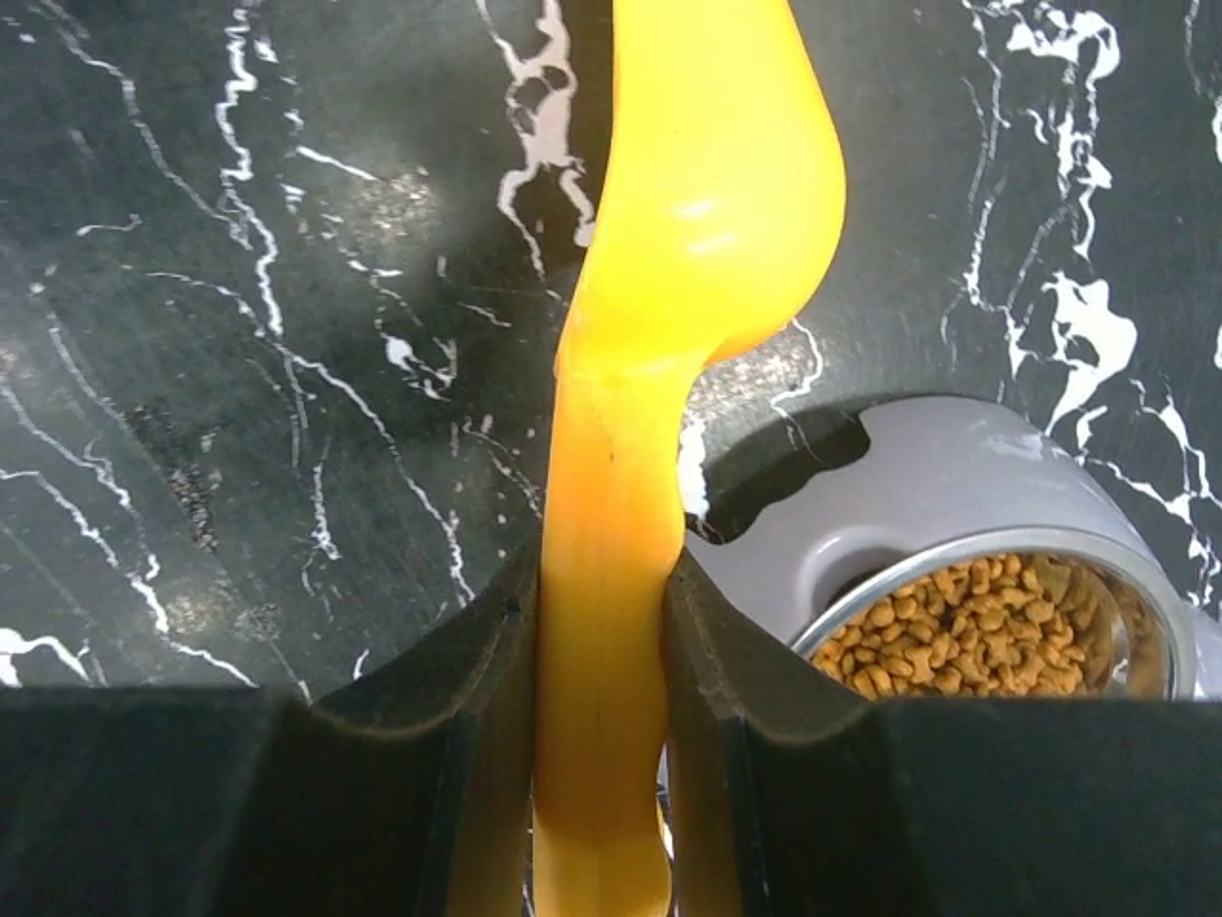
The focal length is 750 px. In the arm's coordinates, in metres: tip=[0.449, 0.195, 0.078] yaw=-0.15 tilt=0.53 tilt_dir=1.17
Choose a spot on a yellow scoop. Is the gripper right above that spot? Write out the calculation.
Yellow scoop: at (722, 195)
Spot straight below the gripper: (604, 565)
Error right in the picture ~ 0.019 m
Error up in the picture ~ 0.070 m
Picture right, in the arm's axes = (cos(yaw), sin(yaw)) = (cos(-0.15), sin(-0.15)) = (0.989, -0.149)
Picture up, in the arm's axes = (-sin(yaw), cos(yaw)) = (0.149, 0.989)
Move = error right * picture right + error up * picture up = 0.019 * (0.989, -0.149) + 0.070 * (0.149, 0.989) = (0.029, 0.066) m
Goal = tip + move = (0.449, 0.195) + (0.029, 0.066) = (0.478, 0.261) m
Distance to move = sqrt(0.029**2 + 0.066**2) = 0.072 m
Lined up (within 0.02 m)? 0.072 >= 0.02, so no
